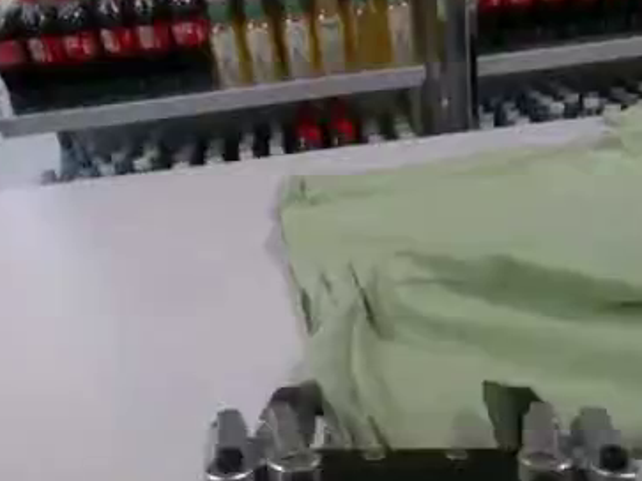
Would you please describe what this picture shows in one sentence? A rumpled light green cloth lies on a white surface in front of a gripper, with shelves of bottled drinks in the background.
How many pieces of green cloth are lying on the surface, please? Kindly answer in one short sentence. There is one piece of green cloth.
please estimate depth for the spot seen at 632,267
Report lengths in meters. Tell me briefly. 0.307 meters.
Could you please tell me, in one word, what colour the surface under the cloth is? White
